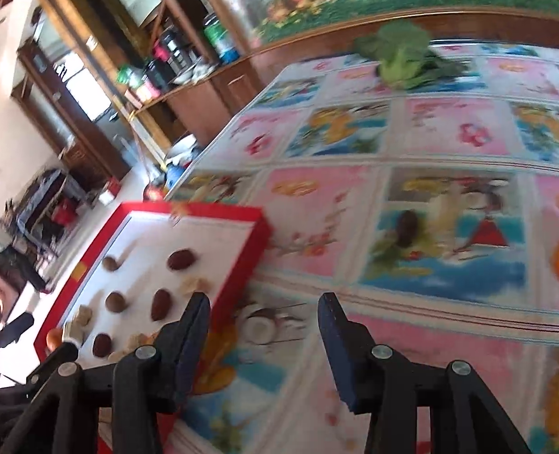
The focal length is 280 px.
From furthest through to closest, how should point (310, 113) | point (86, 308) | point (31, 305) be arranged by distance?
point (31, 305), point (310, 113), point (86, 308)

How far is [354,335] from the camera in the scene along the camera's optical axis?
0.088 metres

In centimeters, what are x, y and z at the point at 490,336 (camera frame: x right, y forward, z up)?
(12.6, 12.0, -6.4)

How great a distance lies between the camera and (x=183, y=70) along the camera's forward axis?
142.8cm

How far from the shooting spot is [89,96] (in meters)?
3.452

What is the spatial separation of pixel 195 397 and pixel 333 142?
296mm

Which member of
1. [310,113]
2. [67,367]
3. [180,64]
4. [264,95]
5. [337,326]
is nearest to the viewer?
[67,367]

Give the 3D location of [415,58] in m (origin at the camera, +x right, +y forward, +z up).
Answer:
(0.187, 0.291, 0.225)

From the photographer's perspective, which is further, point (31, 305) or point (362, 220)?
point (31, 305)

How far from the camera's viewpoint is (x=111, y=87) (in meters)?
1.646

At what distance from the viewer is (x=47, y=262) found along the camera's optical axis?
102.40 inches

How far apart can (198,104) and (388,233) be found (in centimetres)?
151.4

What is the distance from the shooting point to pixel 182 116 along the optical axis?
1.568 meters

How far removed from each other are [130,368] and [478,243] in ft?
0.691

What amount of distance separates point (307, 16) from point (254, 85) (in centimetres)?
48.2

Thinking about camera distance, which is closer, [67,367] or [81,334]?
[67,367]

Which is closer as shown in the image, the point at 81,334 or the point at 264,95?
the point at 81,334

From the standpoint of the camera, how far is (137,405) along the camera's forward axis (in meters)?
0.052

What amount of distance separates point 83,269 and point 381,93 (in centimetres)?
49.2

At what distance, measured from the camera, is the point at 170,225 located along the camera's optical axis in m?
0.321

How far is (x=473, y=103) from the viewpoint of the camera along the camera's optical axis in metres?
0.255

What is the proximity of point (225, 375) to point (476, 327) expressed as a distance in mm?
171

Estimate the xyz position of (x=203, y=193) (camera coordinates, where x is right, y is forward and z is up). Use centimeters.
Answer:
(-9.8, 35.3, 4.3)
